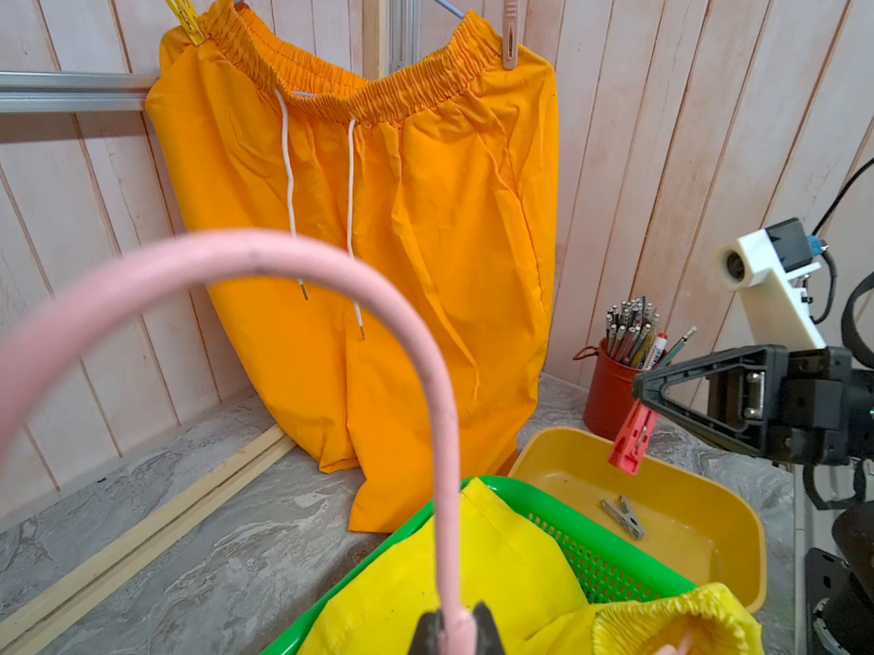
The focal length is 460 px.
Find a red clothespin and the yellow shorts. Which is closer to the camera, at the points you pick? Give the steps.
Red clothespin: pixel (635, 431), depth ~ 31.2 cm
Yellow shorts: pixel (441, 135), depth ~ 46.1 cm
Comparison: 31.2 < 46.1
Closer to the camera: red clothespin
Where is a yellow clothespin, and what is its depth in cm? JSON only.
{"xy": [183, 16], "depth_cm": 42.9}
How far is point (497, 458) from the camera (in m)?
0.538
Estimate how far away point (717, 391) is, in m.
0.307
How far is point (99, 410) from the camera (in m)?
0.537
